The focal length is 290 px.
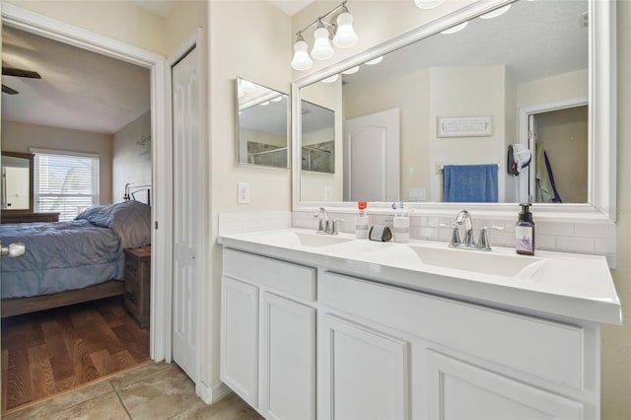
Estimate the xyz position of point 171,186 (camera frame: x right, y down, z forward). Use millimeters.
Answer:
(-941, -151, 1870)

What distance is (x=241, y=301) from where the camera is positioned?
136cm

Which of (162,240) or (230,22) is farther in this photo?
(162,240)

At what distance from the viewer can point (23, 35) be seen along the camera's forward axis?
2205 millimetres

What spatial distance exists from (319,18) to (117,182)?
5288 millimetres

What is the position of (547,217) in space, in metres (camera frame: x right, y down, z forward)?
(0.81, 0.03, 1.00)

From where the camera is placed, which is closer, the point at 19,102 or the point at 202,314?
the point at 202,314

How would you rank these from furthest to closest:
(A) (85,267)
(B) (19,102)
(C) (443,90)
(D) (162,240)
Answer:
1. (B) (19,102)
2. (A) (85,267)
3. (D) (162,240)
4. (C) (443,90)

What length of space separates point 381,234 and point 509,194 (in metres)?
0.52

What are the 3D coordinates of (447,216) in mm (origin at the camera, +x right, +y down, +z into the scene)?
(568, 28, 1239)

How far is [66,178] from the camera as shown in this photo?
17.2 feet

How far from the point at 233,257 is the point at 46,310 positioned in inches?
105

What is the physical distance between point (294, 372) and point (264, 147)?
3.97 ft

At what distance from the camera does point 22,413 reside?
1.44 m

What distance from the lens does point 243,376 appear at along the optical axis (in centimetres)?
135

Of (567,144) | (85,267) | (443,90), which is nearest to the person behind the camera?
(567,144)

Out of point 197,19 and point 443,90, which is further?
point 197,19

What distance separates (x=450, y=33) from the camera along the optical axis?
125 centimetres

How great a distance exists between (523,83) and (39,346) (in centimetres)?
333

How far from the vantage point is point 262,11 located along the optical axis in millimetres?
1728

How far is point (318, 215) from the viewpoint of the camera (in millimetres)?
1669

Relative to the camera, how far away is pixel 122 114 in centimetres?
434

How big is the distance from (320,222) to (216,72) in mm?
975
